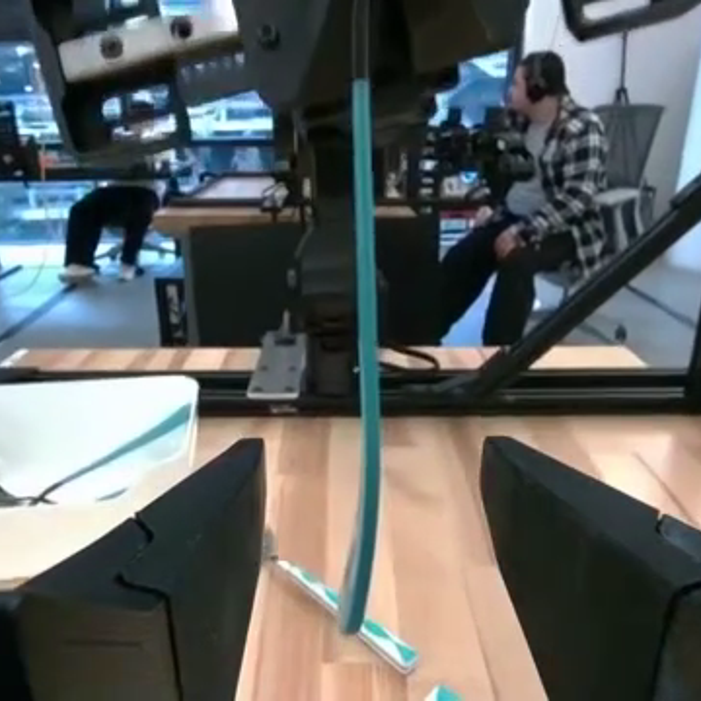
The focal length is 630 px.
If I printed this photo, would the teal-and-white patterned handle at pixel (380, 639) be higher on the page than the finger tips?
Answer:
No.
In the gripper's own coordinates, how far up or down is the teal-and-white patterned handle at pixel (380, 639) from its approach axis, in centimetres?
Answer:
The gripper should go 20.7 cm down.
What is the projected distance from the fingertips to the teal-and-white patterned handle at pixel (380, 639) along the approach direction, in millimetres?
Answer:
Around 174 mm to go.
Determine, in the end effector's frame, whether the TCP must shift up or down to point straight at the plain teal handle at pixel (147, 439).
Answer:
Move down.
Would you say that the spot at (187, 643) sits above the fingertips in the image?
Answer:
No.
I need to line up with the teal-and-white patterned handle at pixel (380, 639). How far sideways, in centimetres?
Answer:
My estimate is 2.5 cm right.
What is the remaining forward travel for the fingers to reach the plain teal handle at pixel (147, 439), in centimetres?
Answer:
Estimated 34.0 cm.
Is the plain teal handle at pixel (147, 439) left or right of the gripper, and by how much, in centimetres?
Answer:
Around 14.2 cm left.
